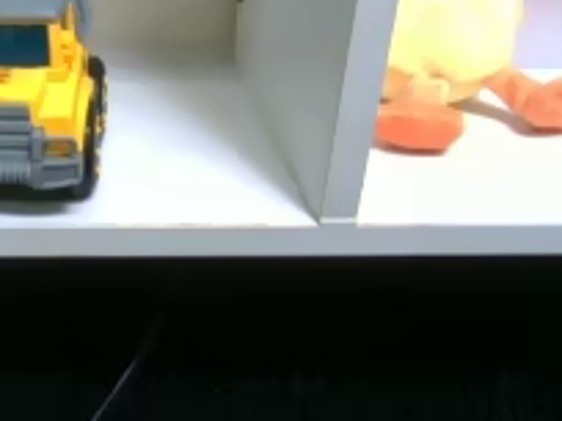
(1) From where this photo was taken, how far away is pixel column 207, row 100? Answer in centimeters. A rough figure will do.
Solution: 40
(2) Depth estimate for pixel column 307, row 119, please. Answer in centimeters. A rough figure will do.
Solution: 33
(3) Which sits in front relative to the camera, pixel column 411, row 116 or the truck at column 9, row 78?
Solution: truck at column 9, row 78
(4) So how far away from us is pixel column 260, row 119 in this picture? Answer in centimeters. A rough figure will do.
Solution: 39
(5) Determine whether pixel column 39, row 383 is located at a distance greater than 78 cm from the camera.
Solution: nope
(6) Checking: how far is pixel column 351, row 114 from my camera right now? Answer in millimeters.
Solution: 295
